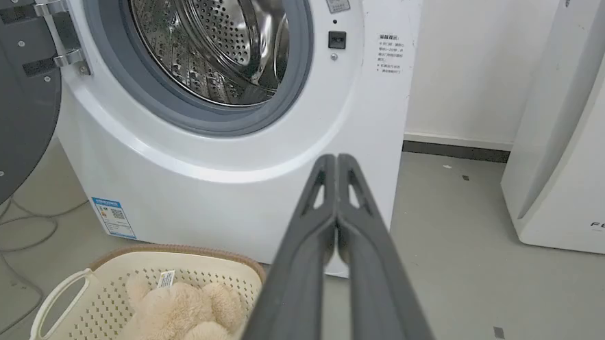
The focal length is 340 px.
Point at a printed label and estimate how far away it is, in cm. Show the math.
Pixel: (390, 46)
Opposite edges: (388, 72), (392, 34)
Size in the image = sqrt((392 - 388)^2 + (72 - 34)^2) = 38 px
Real size: about 4.6 cm
Depth = focal length * real size / size in the image = 340 * 4.6 / 38 = 41.2 cm
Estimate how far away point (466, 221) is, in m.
0.82
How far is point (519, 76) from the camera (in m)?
0.88
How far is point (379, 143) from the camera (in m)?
0.47
